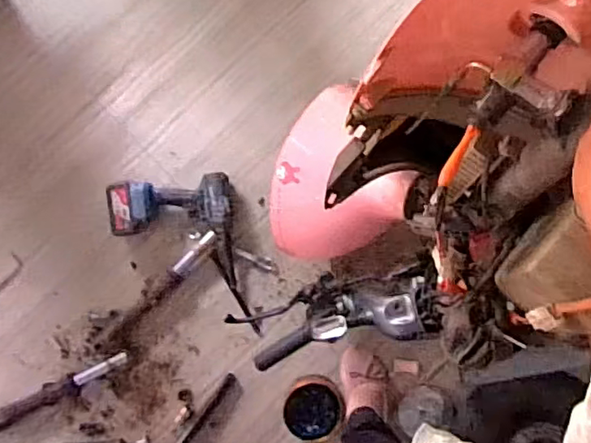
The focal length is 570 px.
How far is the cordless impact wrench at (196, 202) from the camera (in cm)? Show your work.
Edge pixels: (107, 212), (235, 199)
Real span parallel to the image plane ≈ 27.0 cm
Span in pixels = √((235 − 107)² + (212 − 199)²) = 129 px
Distance from the camera = focal length × real span ÷ span in pixels = 570 × 27.0 ÷ 129 = 119.3 cm
